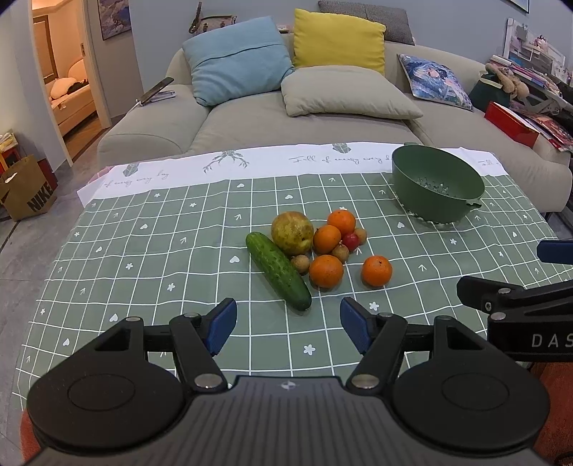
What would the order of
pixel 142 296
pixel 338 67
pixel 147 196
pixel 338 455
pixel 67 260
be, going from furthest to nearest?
1. pixel 338 67
2. pixel 147 196
3. pixel 67 260
4. pixel 142 296
5. pixel 338 455

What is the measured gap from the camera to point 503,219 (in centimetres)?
45.1

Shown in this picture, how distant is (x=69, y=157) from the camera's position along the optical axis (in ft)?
5.318

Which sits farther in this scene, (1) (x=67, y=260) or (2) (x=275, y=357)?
(1) (x=67, y=260)

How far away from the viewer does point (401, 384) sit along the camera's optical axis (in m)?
0.056

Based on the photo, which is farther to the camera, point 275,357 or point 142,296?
point 142,296

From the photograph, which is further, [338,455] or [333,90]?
[333,90]

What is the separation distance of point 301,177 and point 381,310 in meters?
0.330

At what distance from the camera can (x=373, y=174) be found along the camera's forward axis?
1.839ft

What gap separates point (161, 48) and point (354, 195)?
138.8 centimetres

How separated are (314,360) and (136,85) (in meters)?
2.733

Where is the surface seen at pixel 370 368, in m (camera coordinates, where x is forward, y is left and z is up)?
(0.065, -0.023, -0.036)

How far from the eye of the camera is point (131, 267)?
1.290 feet

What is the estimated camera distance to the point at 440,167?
0.504 m

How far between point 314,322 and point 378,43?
124.6 cm

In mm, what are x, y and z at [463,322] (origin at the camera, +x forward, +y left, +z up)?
(306, -250, -118)

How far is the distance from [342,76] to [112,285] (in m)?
0.941

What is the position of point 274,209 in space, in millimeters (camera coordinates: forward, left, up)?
(483, 23, 54)

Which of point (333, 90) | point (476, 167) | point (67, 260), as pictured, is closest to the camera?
point (67, 260)

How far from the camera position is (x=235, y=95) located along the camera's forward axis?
958 mm

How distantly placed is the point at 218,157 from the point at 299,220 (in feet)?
1.222

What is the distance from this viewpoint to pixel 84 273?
1.252 feet

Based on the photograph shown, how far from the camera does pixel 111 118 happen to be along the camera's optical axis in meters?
2.175
